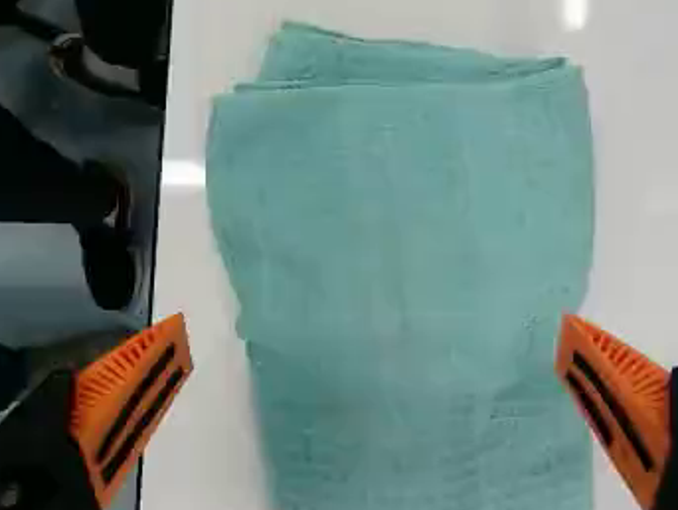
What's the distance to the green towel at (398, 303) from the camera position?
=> Its depth is about 0.224 metres.
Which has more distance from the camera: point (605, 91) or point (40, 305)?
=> Point (40, 305) is farther.
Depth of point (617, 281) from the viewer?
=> The depth is 0.241 metres.
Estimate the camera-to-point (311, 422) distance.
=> That's 0.226 metres.
